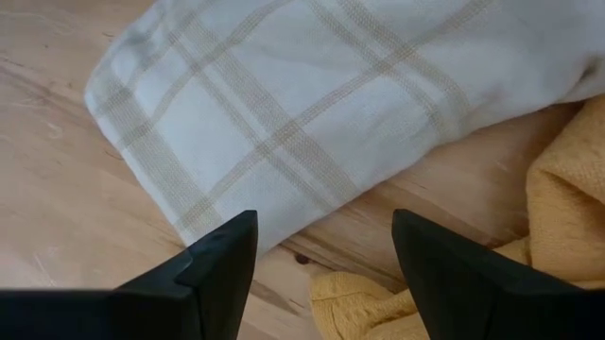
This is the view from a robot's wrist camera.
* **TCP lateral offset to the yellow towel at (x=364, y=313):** Right 21 mm.
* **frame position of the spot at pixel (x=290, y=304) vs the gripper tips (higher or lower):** Lower.
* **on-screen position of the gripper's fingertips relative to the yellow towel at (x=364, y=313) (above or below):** Above.
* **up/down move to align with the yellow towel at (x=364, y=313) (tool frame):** Down 65 mm.
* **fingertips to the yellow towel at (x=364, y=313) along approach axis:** 22 mm.
